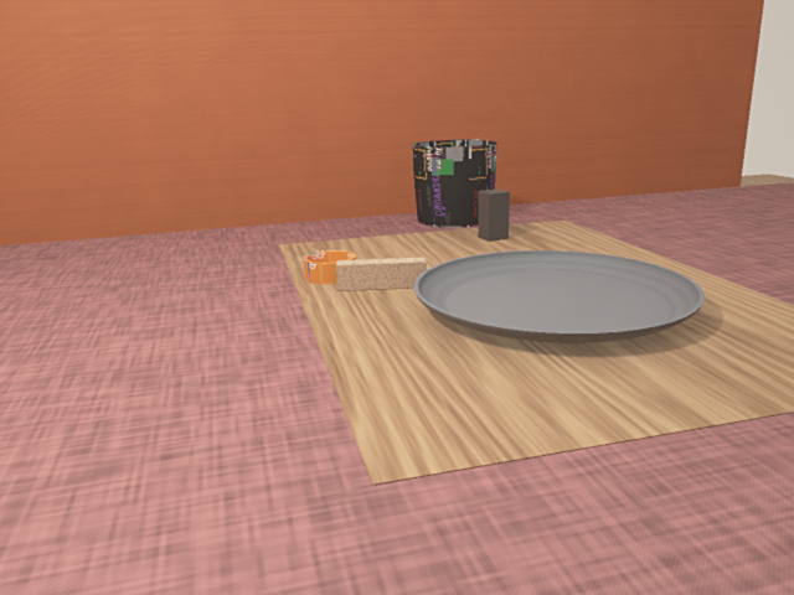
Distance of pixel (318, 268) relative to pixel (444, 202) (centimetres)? 24.8
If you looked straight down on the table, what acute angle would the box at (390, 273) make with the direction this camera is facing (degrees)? 88
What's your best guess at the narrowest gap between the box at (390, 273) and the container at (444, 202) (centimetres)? 22.4
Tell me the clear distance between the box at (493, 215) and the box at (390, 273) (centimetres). 16.0
